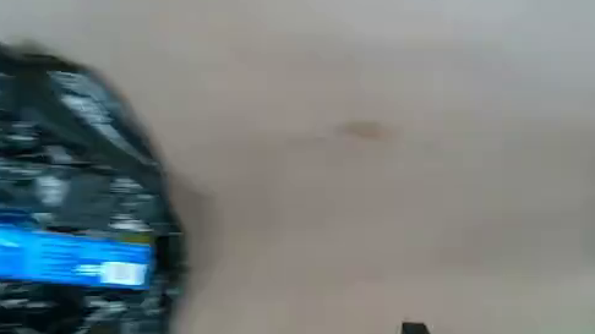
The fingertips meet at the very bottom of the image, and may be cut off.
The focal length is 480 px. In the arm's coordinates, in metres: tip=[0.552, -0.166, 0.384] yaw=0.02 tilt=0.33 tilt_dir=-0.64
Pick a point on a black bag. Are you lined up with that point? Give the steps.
Black bag: pixel (7, 129)
Spot straight below the gripper: (190, 110)
Gap right in the picture: about -0.157 m
Gap up in the picture: about 0.010 m (as if seen from straight overhead; perspective puts the point's pixel below the landing spot)
Picture right, in the arm's axes = (cos(yaw), sin(yaw)) = (cos(0.02), sin(0.02)) = (1.000, 0.020)
Picture up, in the arm's axes = (-sin(yaw), cos(yaw)) = (-0.020, 1.000)
Move = gap right * picture right + gap up * picture up = -0.157 * (1.000, 0.020) + 0.010 * (-0.020, 1.000) = (-0.157, 0.007) m
Target = tip + move = (0.552, -0.166) + (-0.157, 0.007) = (0.395, -0.159) m
Distance to move = sqrt((-0.157)^2 + 0.007^2) = 0.157 m
Lined up (within 0.02 m)? 0.157 >= 0.02, so no
